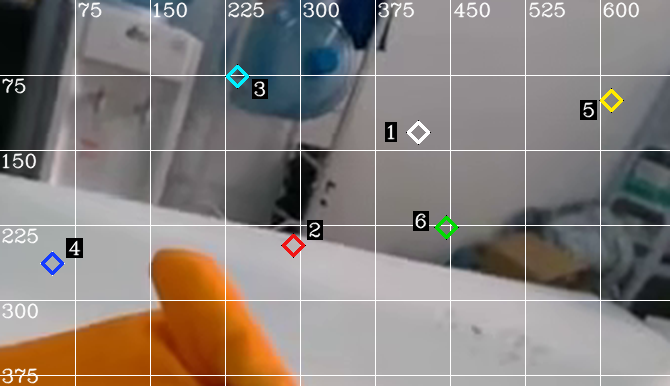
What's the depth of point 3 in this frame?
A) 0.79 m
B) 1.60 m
B

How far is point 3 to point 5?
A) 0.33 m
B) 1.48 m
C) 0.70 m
B

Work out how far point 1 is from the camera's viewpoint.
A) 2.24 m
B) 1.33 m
A

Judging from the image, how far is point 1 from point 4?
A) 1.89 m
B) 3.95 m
A

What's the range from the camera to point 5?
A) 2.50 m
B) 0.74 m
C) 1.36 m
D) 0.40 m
A

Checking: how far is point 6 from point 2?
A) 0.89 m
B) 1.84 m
B

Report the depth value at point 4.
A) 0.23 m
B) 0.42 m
B

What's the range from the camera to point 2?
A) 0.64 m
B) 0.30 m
A

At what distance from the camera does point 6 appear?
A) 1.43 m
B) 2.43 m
B

